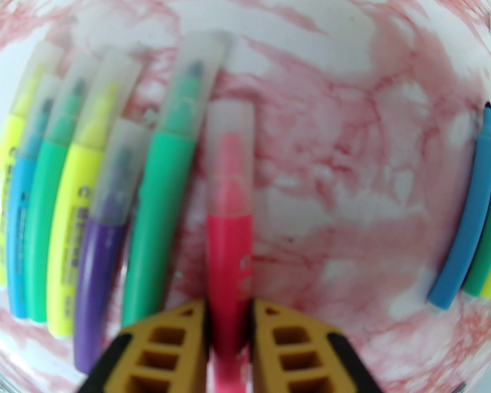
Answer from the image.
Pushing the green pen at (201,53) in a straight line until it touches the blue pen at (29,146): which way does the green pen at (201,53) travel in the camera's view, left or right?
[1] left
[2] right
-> [1]
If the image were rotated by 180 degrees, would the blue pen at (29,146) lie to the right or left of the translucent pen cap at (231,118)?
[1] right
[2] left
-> [1]
